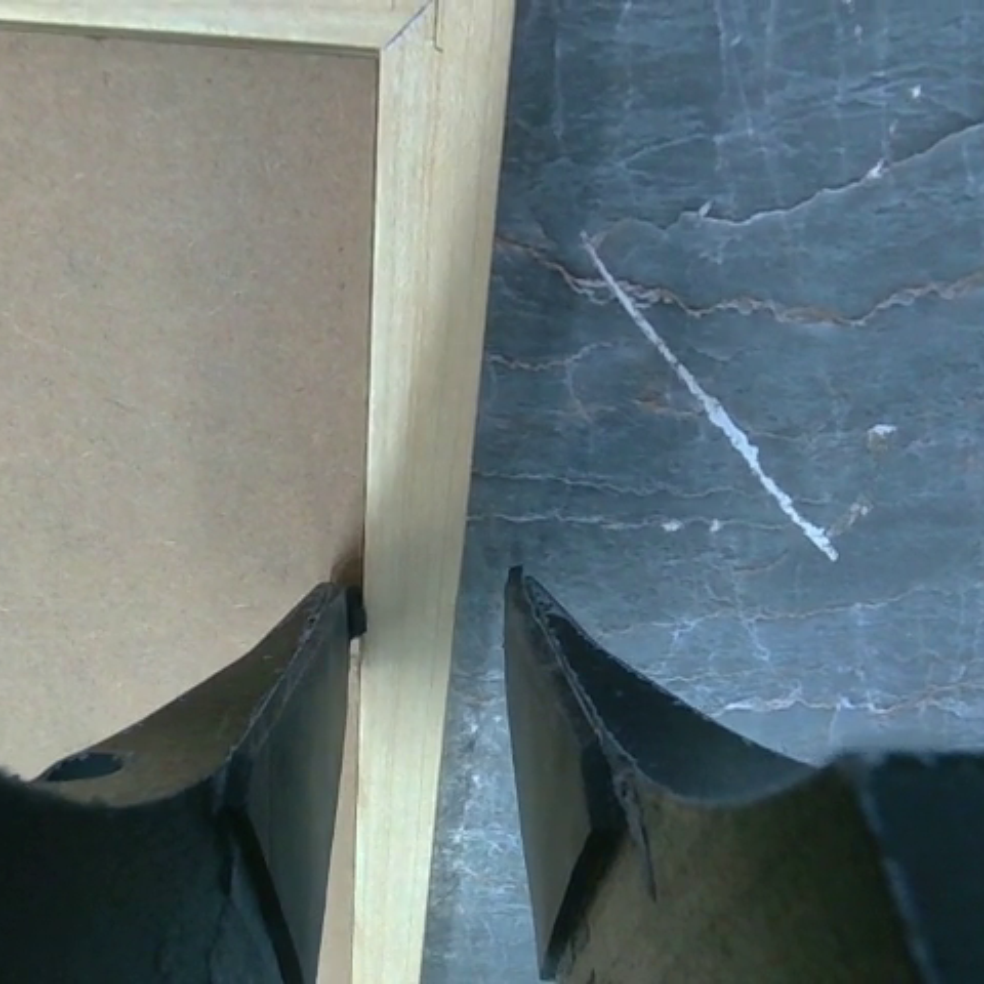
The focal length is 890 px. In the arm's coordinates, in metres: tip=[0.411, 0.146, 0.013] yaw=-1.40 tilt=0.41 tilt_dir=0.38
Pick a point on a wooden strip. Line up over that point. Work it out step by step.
Wooden strip: pixel (441, 66)
Where the gripper would land: (427, 580)
Offset right in the image ≈ 0.003 m
Offset up in the image ≈ 0.081 m
Image right, in the arm's axes = (cos(yaw), sin(yaw)) = (cos(-1.40), sin(-1.40)) = (0.170, -0.985)
Image up, in the arm's axes = (-sin(yaw), cos(yaw)) = (0.985, 0.170)
Move = offset right * image right + offset up * image up = 0.003 * (0.170, -0.985) + 0.081 * (0.985, 0.170) = (0.080, 0.011) m
New position = tip + move = (0.411, 0.146) + (0.080, 0.011) = (0.491, 0.157) m
Length of the move = sqrt(0.080^2 + 0.011^2) = 0.081 m
Lined up to begin with (within 0.02 m)? 0.081 >= 0.02, so no
